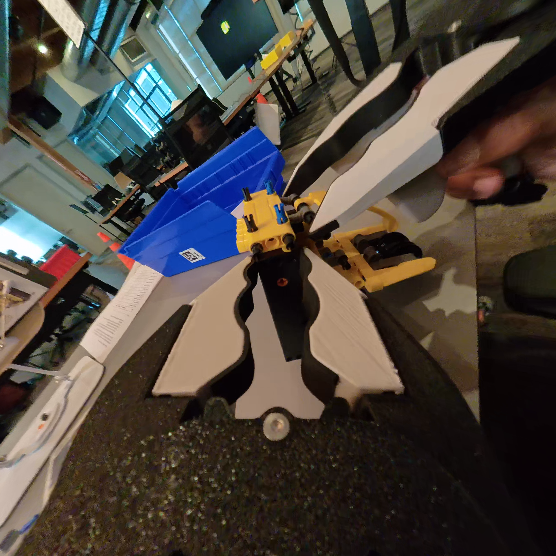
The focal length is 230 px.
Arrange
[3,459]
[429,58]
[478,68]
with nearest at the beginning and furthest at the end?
1. [478,68]
2. [429,58]
3. [3,459]

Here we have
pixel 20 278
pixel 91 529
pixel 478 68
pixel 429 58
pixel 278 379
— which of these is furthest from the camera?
pixel 20 278

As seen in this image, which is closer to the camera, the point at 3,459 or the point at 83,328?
the point at 3,459

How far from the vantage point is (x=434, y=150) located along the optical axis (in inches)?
3.74

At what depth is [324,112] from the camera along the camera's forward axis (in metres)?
2.935

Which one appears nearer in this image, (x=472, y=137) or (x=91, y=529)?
(x=91, y=529)

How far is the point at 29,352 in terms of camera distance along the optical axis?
1.355m

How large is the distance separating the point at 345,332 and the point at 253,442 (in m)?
0.045

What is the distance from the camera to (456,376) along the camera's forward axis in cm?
13.8

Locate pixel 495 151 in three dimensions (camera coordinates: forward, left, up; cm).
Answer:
(10.5, -9.8, 5.7)

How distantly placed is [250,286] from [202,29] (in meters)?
6.953

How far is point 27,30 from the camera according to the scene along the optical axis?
3.563 metres

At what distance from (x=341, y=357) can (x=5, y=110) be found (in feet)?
21.521

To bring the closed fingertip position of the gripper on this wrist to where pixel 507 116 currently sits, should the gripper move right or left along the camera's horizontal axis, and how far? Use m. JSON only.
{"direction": "right", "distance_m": 0.098}

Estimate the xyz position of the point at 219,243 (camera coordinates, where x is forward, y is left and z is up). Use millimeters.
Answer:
(365, 92, 54)

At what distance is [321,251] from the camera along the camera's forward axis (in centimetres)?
15.1

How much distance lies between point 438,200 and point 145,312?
498 mm

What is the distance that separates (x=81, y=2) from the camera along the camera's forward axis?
12.140 feet

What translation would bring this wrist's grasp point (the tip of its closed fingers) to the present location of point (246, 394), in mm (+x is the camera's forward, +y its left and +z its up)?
(61, 29, -121)

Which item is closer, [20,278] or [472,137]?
[472,137]

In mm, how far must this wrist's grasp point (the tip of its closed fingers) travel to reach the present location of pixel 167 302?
349

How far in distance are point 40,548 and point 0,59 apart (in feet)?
17.394

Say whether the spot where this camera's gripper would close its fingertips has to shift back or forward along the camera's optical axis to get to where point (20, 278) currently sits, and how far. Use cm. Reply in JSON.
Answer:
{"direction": "forward", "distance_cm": 19.4}

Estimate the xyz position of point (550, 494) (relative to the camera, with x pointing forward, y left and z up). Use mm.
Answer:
(143, -167, -132)

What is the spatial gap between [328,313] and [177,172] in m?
2.386

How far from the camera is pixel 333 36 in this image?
40.83 inches

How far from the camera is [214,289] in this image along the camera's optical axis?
101 mm
